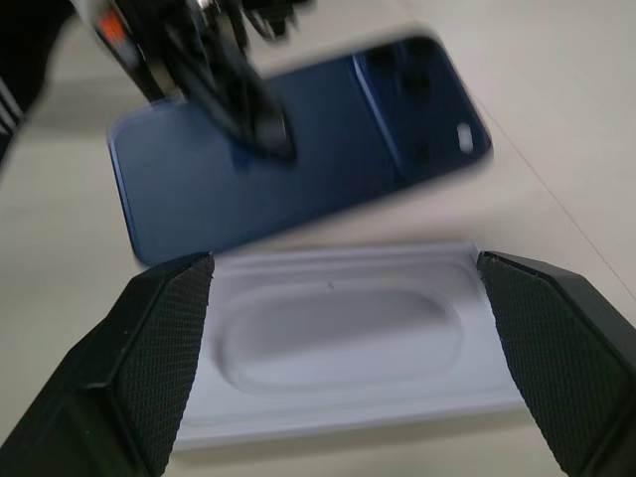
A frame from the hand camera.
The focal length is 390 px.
The distance between the lens and the spot at pixel (233, 401) is 17.6 centimetres.
Measured from the camera, the spot at pixel (240, 342) is 19.6 centimetres away.
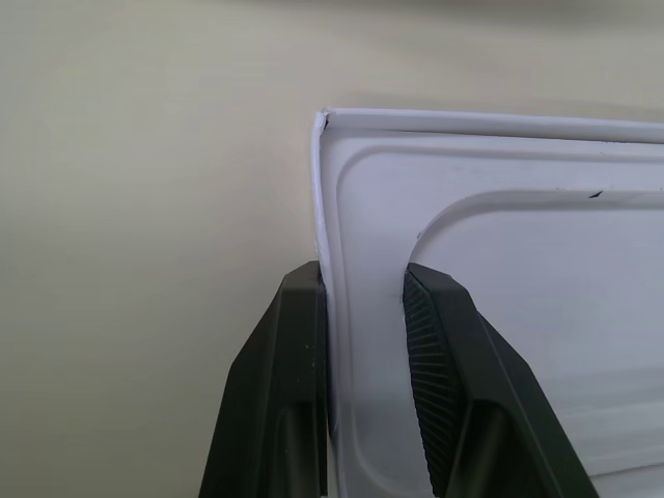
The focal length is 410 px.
The distance between the lens and the spot at pixel (321, 126) is 10.3 centimetres.
Measured from the camera, the spot at pixel (439, 193) is 10.7 centimetres away.
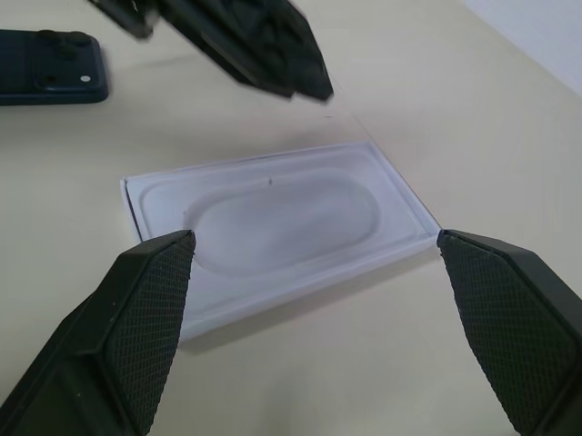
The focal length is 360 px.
The distance between the lens and the spot at pixel (36, 49) is 25.5 centimetres.
Measured from the camera, the spot at pixel (98, 303) is 6.2 centimetres away.
